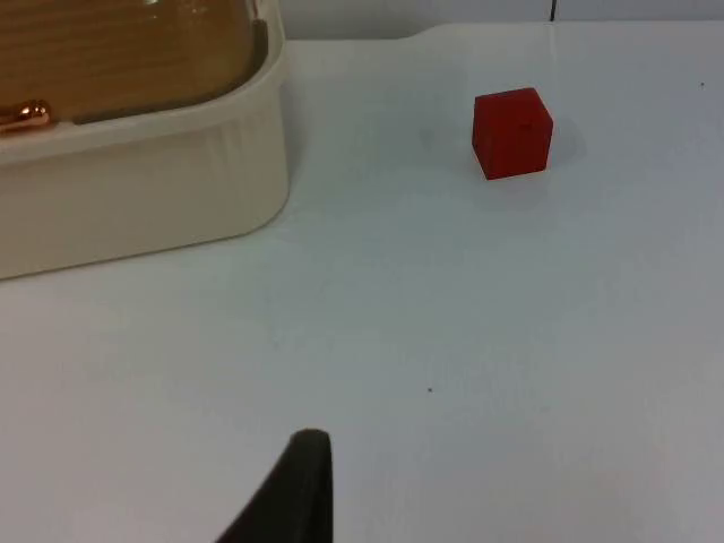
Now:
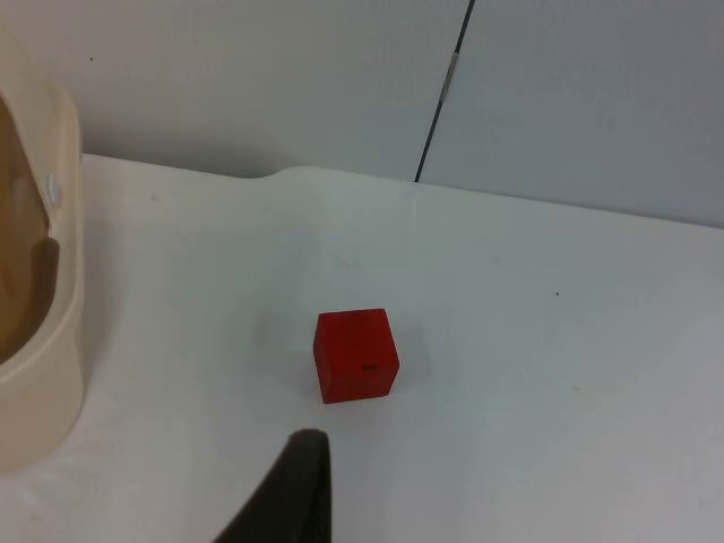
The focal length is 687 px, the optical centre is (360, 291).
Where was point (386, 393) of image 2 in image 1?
[542, 167]
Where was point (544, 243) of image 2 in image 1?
[684, 51]
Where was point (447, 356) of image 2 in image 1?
[597, 139]
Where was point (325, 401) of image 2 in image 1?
[487, 177]
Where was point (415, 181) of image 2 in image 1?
[550, 20]
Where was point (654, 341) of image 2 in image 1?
out of view
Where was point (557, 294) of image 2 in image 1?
[701, 86]
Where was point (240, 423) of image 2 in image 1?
[415, 198]
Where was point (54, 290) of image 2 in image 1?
[267, 48]
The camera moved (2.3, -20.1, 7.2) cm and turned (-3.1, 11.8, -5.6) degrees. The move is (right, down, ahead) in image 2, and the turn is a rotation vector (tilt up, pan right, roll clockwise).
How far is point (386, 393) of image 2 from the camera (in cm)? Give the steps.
Match in image 1: (542, 167)
Lens distortion: small
Without the rotation = (542, 167) rotated by (3.1, -11.8, 5.6) degrees = (410, 144)
Shift in y = 144 − 393 = -249 px
Pixels from centre = 144 − 291 = -147 px
Depth = (focal length × move down − pixels from centre × move ahead) / shift = (687 × (-20.1) − (-147) × 7.2) / (-249) = (-13808.7 − (-1058.4)) / (-249) = -12750.3 / (-249) = 51.2 cm
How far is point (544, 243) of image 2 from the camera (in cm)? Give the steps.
Match in image 1: (684, 51)
Lens distortion: small
Without the rotation = (684, 51) rotated by (3.1, -11.8, 5.6) degrees = (550, 53)
Shift in y = 53 − 243 = -190 px
Pixels from centre = 53 − 291 = -238 px
Depth = (focal length × move down − pixels from centre × move ahead) / shift = (687 × (-20.1) − (-238) × 7.2) / (-190) = (-13808.7 − (-1713.6)) / (-190) = -12095.1 / (-190) = 63.7 cm
